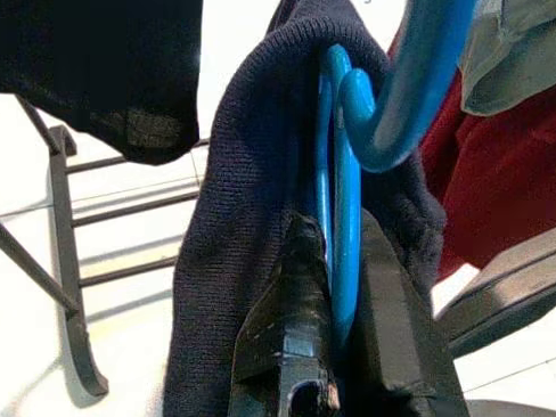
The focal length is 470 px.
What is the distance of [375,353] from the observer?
6.2 centimetres

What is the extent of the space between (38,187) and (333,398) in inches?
36.03

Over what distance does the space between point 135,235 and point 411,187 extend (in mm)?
765

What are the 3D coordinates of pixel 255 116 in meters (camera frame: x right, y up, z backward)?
(-0.005, 0.022, -0.108)

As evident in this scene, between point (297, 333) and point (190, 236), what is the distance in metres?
0.05

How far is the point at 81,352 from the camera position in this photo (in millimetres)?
715

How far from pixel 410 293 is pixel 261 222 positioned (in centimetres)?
4.9

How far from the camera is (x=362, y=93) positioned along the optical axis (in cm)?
6.4

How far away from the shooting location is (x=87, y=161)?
887mm

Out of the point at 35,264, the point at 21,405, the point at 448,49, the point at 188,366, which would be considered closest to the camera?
the point at 448,49

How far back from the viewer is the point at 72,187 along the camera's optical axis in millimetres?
866

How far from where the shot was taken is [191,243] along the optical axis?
111 mm

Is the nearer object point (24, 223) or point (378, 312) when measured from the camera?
point (378, 312)

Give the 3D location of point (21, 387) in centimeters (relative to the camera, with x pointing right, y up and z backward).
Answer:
(-38.0, -26.5, -69.0)

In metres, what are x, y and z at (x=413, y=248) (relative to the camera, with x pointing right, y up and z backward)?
(0.035, -0.010, -0.121)

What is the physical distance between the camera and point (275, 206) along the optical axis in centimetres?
11.4

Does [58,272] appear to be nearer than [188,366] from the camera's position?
No

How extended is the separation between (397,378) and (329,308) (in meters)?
0.01

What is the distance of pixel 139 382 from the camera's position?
27.97 inches

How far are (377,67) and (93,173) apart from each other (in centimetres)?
86.7

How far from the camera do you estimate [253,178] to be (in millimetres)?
111

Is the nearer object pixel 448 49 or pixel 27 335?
pixel 448 49

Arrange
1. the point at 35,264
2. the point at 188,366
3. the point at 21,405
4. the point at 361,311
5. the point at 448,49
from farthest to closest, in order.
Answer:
the point at 21,405 → the point at 35,264 → the point at 188,366 → the point at 361,311 → the point at 448,49
